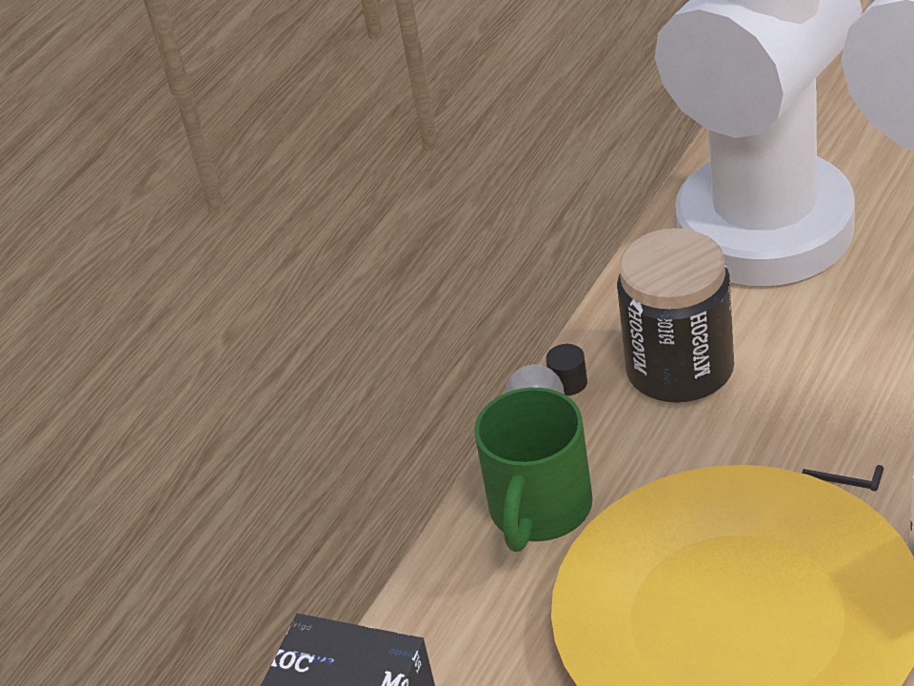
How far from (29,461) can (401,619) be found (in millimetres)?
1613

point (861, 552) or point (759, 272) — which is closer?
point (861, 552)

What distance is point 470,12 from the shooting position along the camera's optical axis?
3.450 meters

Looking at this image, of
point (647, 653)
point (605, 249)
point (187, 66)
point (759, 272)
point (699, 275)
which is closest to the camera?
point (647, 653)

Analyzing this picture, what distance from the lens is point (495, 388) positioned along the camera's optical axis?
106.40 inches

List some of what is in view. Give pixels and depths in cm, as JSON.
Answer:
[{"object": "cap", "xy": [568, 367], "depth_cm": 134.3}, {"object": "jar", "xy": [676, 315], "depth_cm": 127.5}]

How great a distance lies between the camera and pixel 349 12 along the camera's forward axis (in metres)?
3.508

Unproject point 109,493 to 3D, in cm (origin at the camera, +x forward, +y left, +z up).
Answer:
(265.5, 49.9, -21.6)

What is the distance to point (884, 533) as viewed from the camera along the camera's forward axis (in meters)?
1.200

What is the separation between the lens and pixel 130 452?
8.894 ft

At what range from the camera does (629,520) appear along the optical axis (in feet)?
4.076

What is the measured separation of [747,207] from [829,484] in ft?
0.846

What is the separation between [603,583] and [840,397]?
0.240 metres

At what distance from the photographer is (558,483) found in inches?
48.27

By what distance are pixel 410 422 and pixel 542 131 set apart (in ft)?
2.311

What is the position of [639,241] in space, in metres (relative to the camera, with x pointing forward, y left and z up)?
(1.310, -0.129, 0.072)

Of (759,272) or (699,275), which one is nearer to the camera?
(699,275)

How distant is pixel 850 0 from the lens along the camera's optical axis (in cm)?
132.7
